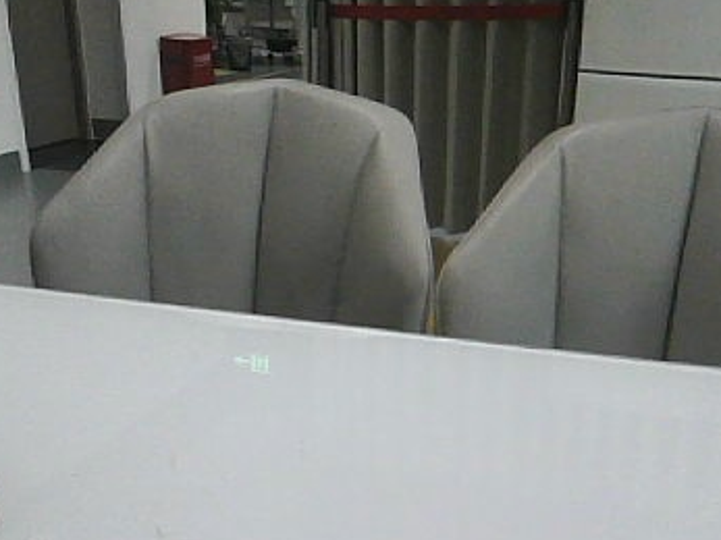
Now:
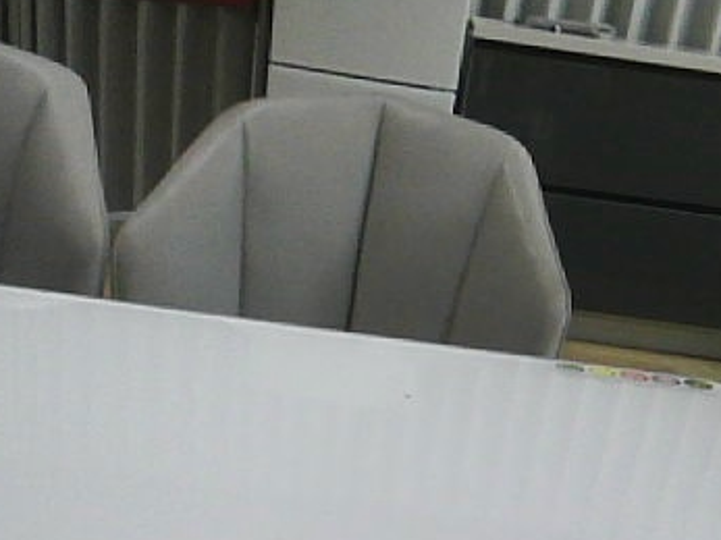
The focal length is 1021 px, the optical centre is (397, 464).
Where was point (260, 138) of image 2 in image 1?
[578, 163]
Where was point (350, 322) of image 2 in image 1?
[666, 343]
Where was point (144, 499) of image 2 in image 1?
[475, 538]
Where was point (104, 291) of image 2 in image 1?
[427, 321]
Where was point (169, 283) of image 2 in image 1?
[487, 311]
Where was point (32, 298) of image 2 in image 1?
[366, 334]
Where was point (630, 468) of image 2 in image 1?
out of view
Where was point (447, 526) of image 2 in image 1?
out of view
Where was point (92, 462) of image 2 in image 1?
[426, 499]
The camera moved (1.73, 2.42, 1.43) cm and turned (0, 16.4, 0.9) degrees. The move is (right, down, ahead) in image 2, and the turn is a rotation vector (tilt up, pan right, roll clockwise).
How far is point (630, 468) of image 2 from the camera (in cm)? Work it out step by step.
Same point in image 1: out of view, so can't triangulate
Depth by eye ≈ 71.5 cm
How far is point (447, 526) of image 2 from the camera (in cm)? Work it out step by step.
Same point in image 1: out of view, so can't triangulate
Depth by eye ≈ 60.1 cm
